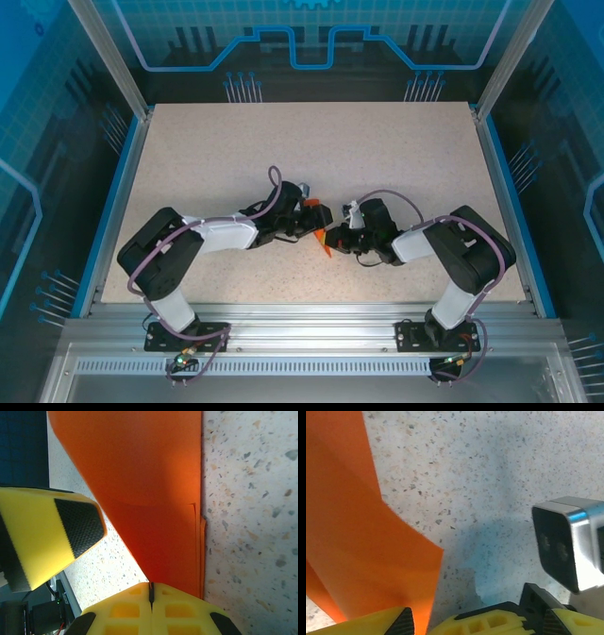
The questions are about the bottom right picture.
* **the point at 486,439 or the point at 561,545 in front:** The point at 561,545.
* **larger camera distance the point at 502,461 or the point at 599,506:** The point at 502,461.
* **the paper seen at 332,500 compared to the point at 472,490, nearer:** The paper seen at 332,500.
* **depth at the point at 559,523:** 0.120m.
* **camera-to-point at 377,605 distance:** 0.122m.
